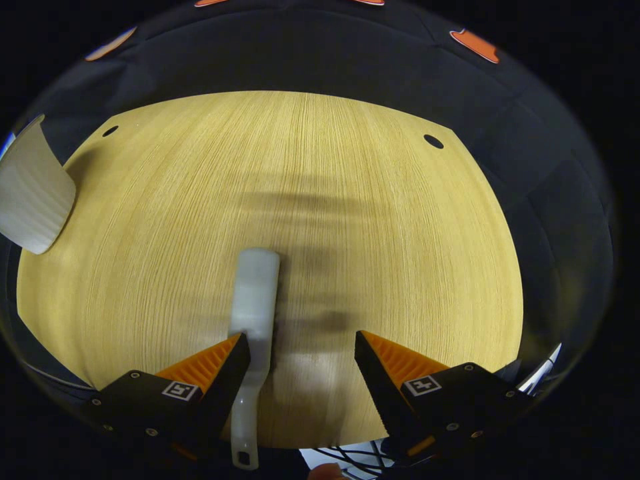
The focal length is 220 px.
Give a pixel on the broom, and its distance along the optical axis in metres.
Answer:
[253,300], 0.156 metres

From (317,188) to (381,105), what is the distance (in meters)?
0.390

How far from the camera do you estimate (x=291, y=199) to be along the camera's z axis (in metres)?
0.242

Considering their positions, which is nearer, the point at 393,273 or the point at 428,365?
the point at 428,365

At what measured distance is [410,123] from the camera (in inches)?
15.96

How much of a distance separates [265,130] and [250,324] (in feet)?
1.048

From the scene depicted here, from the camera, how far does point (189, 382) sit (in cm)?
6.8

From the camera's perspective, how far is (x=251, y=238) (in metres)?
0.211

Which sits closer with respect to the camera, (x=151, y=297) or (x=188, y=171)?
(x=151, y=297)

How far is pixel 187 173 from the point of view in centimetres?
23.6

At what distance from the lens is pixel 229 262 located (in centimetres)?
19.5

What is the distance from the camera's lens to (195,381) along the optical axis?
71 millimetres

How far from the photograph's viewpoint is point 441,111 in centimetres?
39.4

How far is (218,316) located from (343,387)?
0.473ft

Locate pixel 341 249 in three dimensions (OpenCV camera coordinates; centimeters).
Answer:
(2.2, 1.1, 22.4)

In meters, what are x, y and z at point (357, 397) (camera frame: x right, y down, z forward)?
(0.044, 0.175, 0.154)

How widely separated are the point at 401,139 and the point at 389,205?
8.17 inches

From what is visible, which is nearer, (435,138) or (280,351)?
(280,351)
